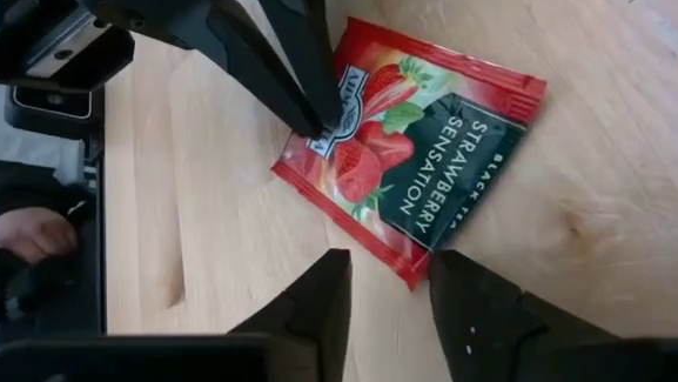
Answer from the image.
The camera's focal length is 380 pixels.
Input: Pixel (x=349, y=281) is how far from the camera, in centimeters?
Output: 9.2
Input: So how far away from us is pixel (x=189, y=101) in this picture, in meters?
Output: 0.195
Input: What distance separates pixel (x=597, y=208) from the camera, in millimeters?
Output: 80
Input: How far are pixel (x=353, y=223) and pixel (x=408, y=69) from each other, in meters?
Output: 0.050
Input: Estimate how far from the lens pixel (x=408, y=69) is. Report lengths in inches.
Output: 4.5
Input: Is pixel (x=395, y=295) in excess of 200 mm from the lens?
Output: Nope
